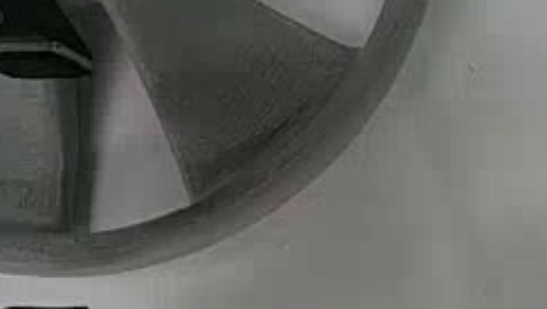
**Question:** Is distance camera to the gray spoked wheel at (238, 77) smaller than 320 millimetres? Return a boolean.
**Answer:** true

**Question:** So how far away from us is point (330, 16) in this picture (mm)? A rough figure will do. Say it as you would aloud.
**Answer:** two hundred twenty-two millimetres

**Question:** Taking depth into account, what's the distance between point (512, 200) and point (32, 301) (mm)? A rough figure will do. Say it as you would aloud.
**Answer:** two hundred twenty-six millimetres

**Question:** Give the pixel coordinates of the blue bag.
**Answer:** not in view

